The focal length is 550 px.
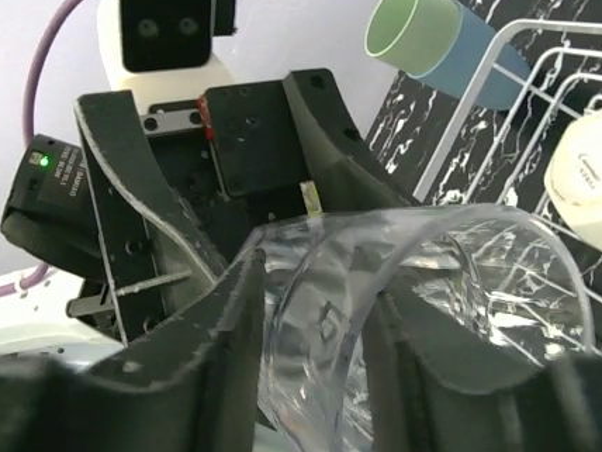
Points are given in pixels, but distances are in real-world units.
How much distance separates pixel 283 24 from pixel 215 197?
537 millimetres

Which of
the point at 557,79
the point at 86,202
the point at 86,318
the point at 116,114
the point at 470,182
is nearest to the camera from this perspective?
the point at 116,114

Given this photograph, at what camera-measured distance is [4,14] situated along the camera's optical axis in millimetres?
634

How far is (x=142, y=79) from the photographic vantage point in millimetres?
244

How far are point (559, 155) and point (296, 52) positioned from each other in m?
0.518

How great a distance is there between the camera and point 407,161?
25.88 inches

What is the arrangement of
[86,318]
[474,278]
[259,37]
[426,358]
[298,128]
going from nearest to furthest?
[426,358], [474,278], [298,128], [86,318], [259,37]

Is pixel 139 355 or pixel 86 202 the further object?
pixel 86 202

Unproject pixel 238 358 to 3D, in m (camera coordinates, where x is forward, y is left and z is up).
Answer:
(0.081, 0.009, -0.019)

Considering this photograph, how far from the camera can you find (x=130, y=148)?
202 mm

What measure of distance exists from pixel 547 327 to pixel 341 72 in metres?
0.652

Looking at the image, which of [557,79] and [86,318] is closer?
[86,318]

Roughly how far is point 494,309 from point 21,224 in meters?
0.231

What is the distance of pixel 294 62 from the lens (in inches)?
29.02

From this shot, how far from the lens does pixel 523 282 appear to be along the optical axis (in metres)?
0.152

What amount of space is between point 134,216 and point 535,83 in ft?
1.408

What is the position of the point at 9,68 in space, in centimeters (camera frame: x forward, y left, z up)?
(65.4, 34.9, 18.8)

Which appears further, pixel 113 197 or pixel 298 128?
pixel 298 128

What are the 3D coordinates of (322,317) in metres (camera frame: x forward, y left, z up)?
(0.132, -0.005, -0.021)

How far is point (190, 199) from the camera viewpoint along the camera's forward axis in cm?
23.9

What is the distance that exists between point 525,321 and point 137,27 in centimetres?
18.8

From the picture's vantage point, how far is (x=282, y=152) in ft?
0.809

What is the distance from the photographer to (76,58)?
66.8 centimetres
